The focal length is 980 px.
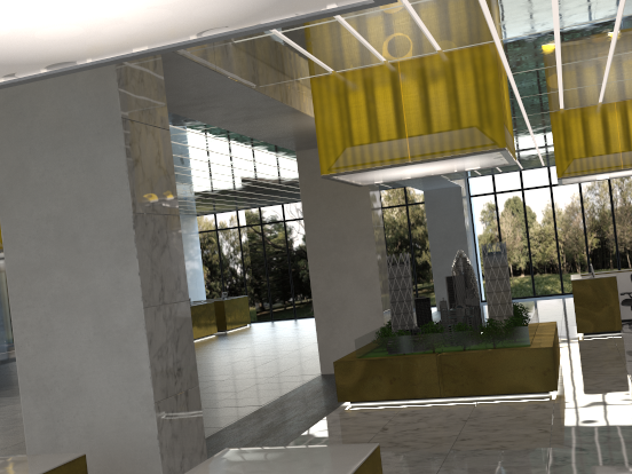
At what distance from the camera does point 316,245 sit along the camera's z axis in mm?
23780

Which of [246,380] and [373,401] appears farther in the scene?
[246,380]

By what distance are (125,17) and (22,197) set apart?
526cm

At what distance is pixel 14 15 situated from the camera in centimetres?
521

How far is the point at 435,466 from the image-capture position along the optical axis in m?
12.3

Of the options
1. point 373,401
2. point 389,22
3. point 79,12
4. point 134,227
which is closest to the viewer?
point 79,12

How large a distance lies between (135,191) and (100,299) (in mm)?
1205

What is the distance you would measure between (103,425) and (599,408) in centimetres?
851

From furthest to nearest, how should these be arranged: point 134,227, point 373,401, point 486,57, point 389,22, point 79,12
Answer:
point 373,401 → point 486,57 → point 389,22 → point 134,227 → point 79,12

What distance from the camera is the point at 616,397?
54.4ft

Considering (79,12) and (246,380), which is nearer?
(79,12)

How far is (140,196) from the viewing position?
10.3 m

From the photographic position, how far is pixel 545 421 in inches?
586

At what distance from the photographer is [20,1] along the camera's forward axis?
498 cm

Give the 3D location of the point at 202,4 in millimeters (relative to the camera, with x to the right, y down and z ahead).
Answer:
(-647, -1321, 5603)

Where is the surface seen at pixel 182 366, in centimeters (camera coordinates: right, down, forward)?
(-150, 146, 1090)

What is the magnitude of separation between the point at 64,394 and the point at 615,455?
6527 millimetres

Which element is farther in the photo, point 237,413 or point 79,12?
point 237,413

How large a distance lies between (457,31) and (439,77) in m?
1.55

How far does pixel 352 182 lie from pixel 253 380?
6.37 metres

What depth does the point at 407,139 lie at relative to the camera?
17.4 meters

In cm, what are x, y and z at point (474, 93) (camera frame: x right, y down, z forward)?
(252, -235, 1713)

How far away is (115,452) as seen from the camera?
33.2 feet
